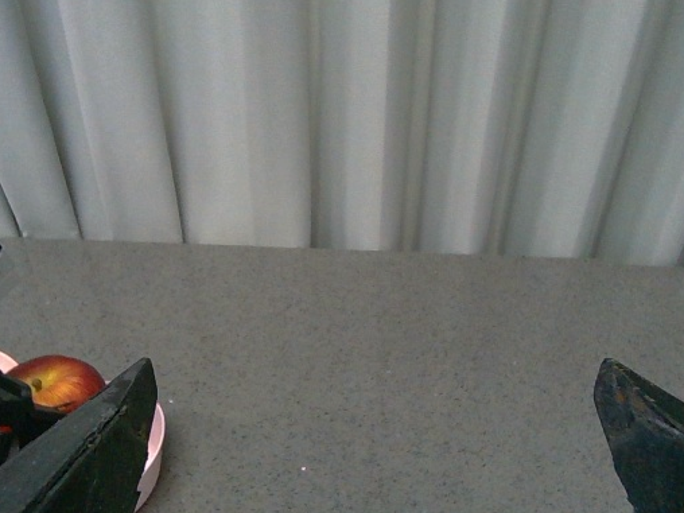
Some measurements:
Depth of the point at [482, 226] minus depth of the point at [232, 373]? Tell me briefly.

Around 8.2 in, I think.

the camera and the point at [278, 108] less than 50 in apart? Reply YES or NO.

YES.

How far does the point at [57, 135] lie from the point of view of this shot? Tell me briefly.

Roughly 25.9 in from the viewpoint.

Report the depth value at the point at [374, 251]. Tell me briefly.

Roughly 28.1 in.

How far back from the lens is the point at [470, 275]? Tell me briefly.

That's 26.3 in.

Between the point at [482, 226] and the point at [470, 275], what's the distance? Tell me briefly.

~3.3 in

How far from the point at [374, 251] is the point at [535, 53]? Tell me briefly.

Estimated: 12.0 in.

